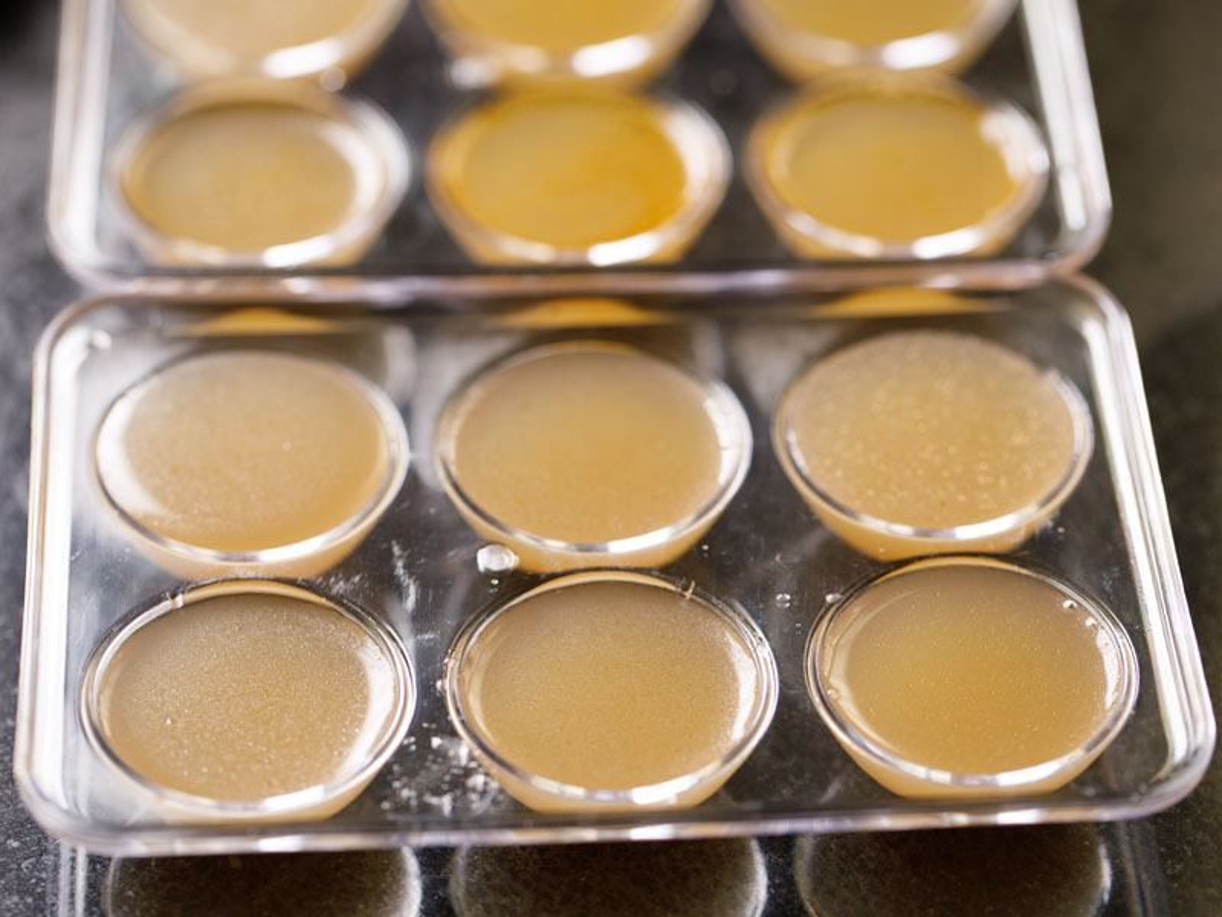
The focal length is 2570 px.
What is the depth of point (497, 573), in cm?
34.8
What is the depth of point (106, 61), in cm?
40.8
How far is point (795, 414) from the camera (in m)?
0.368
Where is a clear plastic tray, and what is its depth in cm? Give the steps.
Location: (721, 564)
Edge pixels: (34, 564), (1170, 564)
Size in the image = 1170 - 34 = 1136 px
Real size: about 15.4 cm
Distance = focal length * real size / size in the image = 2570 * 15.4 / 1136 = 34.8 cm
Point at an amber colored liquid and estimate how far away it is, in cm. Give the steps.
Location: (608, 685)
Edge pixels: (459, 682), (761, 688)
Size in the image = sqrt((761 - 459)^2 + (688 - 682)^2) = 302 px
Real size: about 4.0 cm
Distance = focal length * real size / size in the image = 2570 * 4.0 / 302 = 34.0 cm
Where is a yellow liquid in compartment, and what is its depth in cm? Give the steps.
Location: (969, 671)
Edge pixels: (816, 662), (1118, 680)
Size in the image = sqrt((1118 - 816)^2 + (680 - 662)^2) = 303 px
Real size: about 4.0 cm
Distance = focal length * real size / size in the image = 2570 * 4.0 / 303 = 33.9 cm
